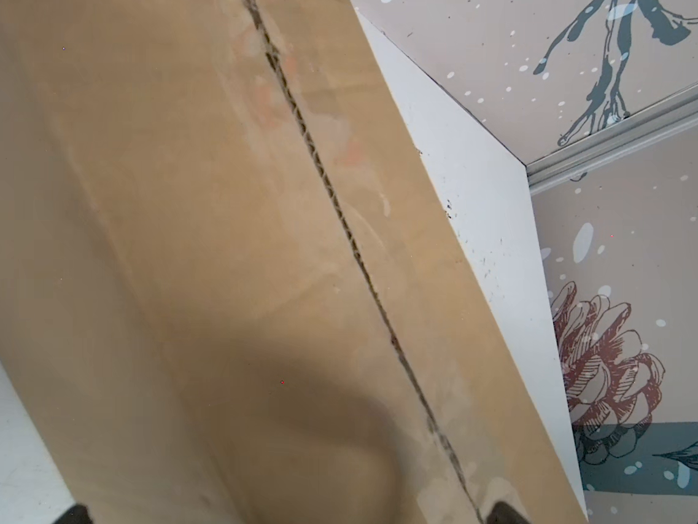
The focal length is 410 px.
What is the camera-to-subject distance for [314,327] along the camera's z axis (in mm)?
105

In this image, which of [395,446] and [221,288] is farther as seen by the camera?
[395,446]

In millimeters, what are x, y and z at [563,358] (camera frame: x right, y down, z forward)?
(347, 152, 741)

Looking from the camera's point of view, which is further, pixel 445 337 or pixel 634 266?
pixel 634 266

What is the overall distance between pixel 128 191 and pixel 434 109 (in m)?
0.58

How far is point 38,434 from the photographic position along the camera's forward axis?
17.4cm

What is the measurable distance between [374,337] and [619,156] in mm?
811

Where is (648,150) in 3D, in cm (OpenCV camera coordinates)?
(46.9, -16.3, 75.2)

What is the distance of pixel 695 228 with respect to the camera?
26.55 inches

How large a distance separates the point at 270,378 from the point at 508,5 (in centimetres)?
64.1

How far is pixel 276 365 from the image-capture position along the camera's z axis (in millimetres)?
94

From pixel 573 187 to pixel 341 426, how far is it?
83.7 cm

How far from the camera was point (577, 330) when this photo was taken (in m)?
0.74

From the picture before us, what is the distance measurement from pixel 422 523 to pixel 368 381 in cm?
4.0

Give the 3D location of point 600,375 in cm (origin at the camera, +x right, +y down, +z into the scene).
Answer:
(38.0, 16.5, 69.7)

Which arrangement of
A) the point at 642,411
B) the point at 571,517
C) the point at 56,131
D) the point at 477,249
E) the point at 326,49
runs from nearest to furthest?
the point at 56,131, the point at 326,49, the point at 571,517, the point at 477,249, the point at 642,411

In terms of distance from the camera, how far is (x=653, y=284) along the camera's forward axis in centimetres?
68.8

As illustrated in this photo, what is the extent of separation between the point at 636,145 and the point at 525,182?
168 millimetres

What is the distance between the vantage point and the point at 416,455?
12.1cm

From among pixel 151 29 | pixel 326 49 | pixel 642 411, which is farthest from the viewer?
pixel 642 411

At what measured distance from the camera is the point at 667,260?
0.69m

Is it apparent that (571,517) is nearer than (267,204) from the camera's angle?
No

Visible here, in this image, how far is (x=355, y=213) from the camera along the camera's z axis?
0.432 feet
